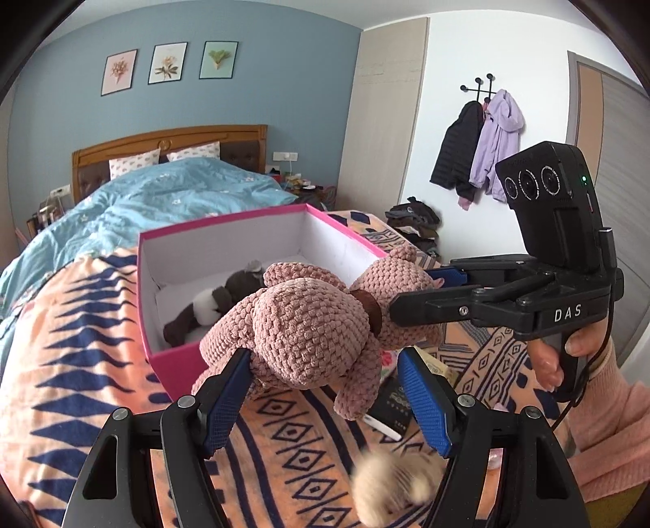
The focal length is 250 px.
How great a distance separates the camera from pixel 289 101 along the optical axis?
69.22 inches

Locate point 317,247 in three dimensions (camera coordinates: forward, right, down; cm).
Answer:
(43.5, -1.6, -6.9)

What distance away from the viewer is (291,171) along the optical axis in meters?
2.176

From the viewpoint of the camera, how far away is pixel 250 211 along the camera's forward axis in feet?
1.214

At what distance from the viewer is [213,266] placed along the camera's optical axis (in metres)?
0.380

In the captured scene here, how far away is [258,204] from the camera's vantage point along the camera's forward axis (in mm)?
1101

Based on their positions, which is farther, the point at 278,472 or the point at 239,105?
the point at 239,105

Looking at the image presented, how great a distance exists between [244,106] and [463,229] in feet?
6.428

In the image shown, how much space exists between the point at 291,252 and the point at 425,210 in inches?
54.80

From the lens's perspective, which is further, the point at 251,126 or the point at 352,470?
the point at 251,126

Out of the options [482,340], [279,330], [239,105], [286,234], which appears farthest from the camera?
[239,105]

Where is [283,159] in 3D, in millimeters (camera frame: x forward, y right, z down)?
(2066, -396, -1170)

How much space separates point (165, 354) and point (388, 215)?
1.706m

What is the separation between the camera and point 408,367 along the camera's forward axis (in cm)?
10.4

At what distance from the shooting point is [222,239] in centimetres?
36.3

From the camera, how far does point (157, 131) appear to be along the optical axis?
1.326 meters

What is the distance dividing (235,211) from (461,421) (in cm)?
110.1

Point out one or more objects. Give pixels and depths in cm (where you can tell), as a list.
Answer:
- patterned blanket [73,366]
- dark brown plush [211,308]: 26.2 cm
- single pink box [158,336]
